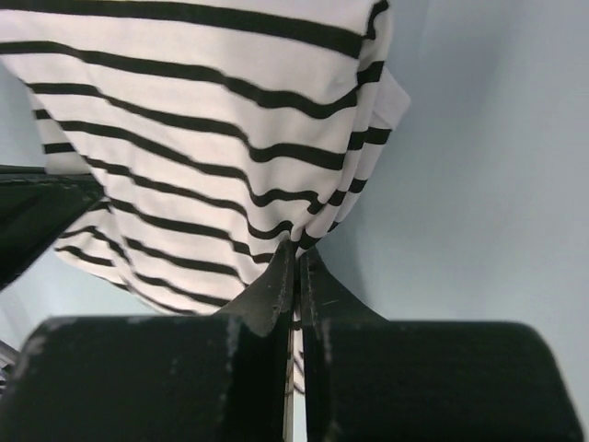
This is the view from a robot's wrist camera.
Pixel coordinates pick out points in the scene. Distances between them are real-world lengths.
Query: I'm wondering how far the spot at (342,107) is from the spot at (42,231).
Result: 18.4 cm
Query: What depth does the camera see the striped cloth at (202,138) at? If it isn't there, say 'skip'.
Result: 18.9 cm
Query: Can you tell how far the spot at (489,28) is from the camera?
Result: 12.1 cm
